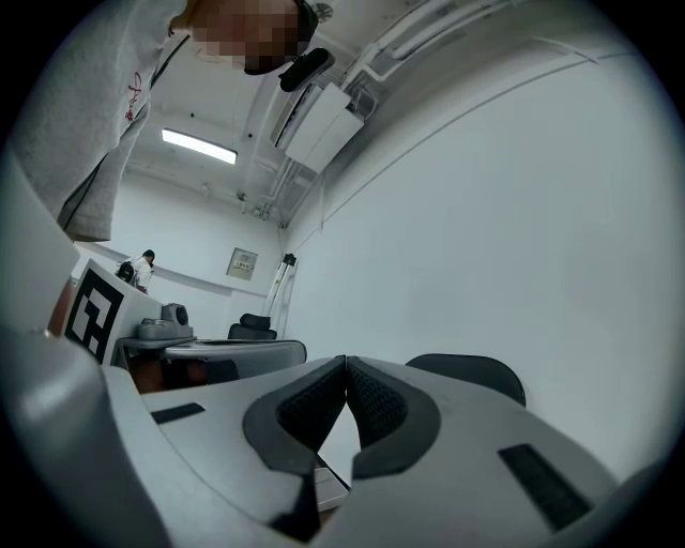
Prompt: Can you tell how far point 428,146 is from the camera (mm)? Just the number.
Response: 762

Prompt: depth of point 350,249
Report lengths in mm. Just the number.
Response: 1171

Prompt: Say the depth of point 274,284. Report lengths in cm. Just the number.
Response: 196.6

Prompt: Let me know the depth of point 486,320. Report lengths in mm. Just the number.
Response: 405

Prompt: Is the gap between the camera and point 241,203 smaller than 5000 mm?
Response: Yep.

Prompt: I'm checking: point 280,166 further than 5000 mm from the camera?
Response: Nope.

